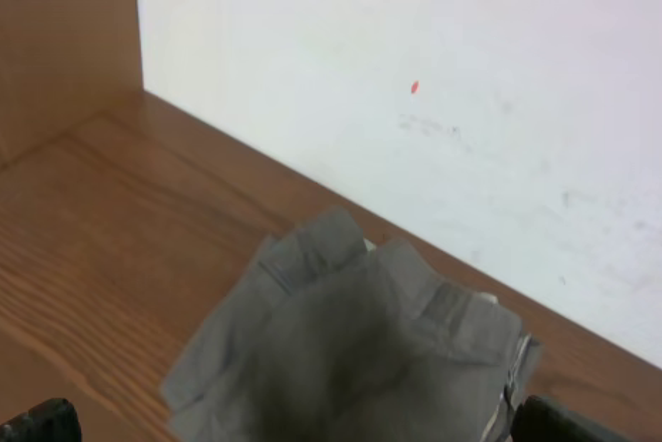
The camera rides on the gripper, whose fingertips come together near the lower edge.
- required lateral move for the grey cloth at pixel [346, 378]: Right
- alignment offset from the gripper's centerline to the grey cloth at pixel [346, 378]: 4 centimetres to the right, 18 centimetres down
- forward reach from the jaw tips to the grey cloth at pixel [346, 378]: 23 centimetres
